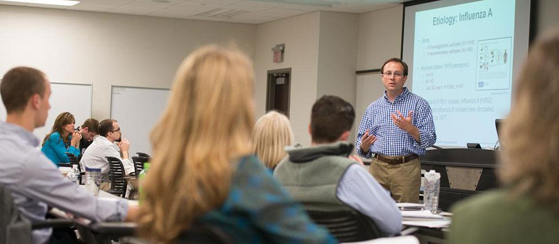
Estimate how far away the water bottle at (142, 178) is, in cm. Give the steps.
Endpoints: (148, 162), (139, 199)
Real size ≈ 17.8 cm
Apparent size = √((148 - 139)² + (199 - 162)²) = 38 px
Focal length ≈ 700 px
Depth = focal length · real size / apparent size = 700 · 17.8 / 38 = 327.9 cm
